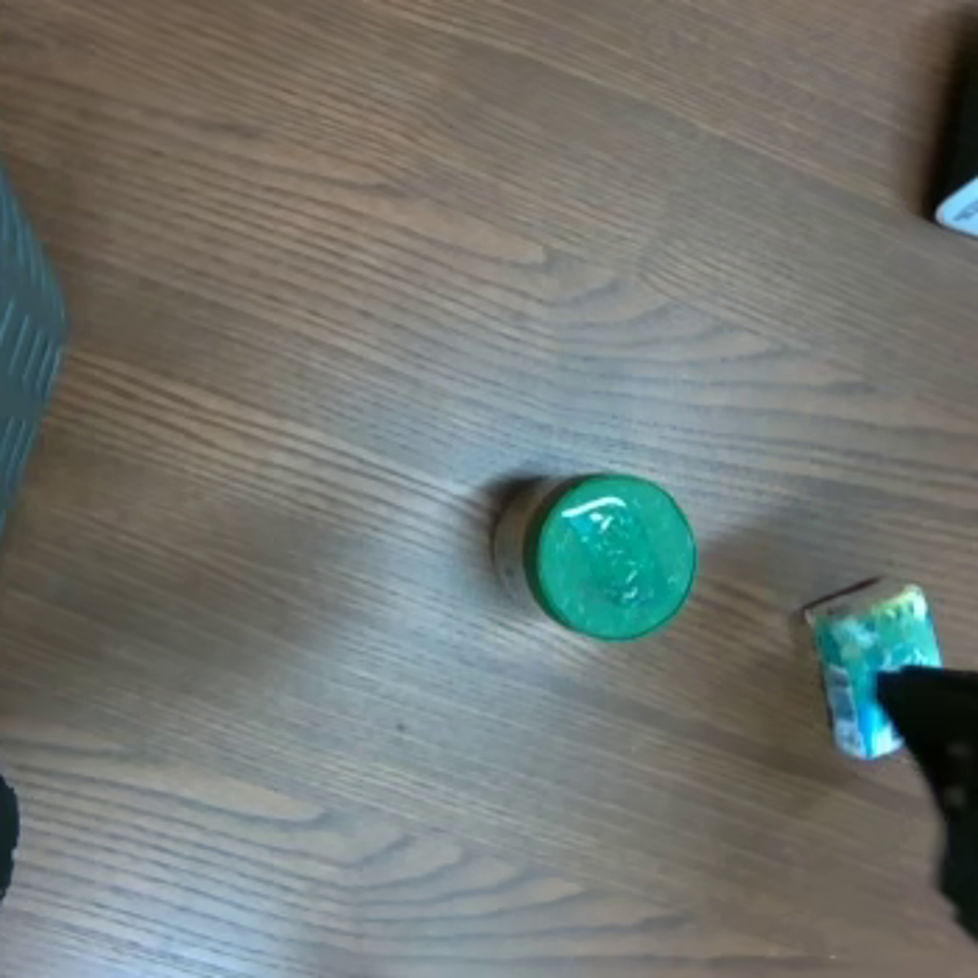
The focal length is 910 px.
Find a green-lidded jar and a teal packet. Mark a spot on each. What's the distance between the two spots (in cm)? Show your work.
Green-lidded jar: at (599, 557), depth ≈ 35.1 cm
Teal packet: at (873, 627), depth ≈ 42.6 cm
Offset in the image plane ≈ 14.7 cm
Depth offset = 42.6 − 35.1 = 7.5 cm
Straight-line distance = √(offset in the image plane² + depth offset²) = √(14.7² + 7.5²) = 16.5 cm
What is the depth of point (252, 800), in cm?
41.2
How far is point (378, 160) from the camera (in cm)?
43.0
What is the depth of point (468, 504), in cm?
43.1
